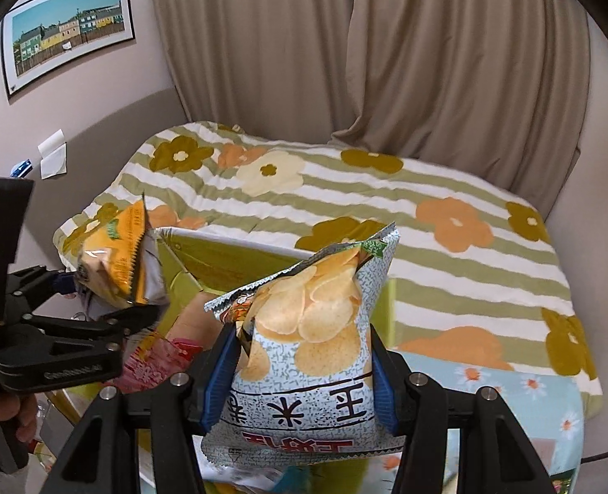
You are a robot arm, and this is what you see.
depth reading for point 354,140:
1.19 m
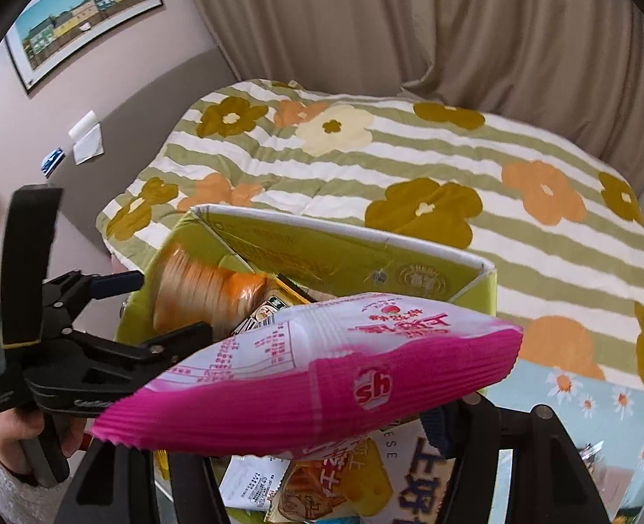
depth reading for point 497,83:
0.76 m
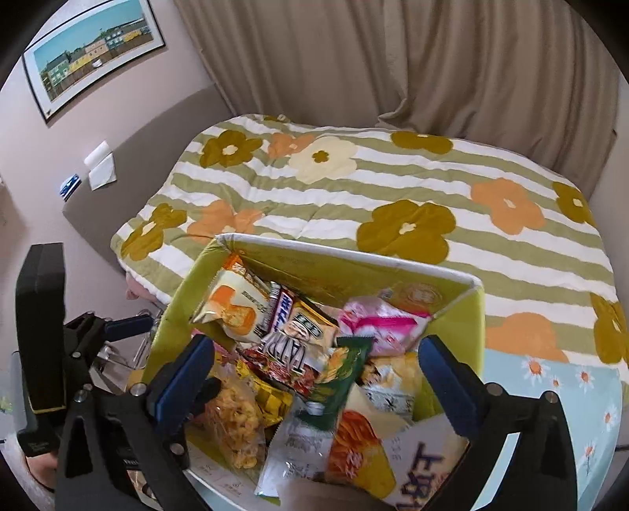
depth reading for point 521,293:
0.43 m
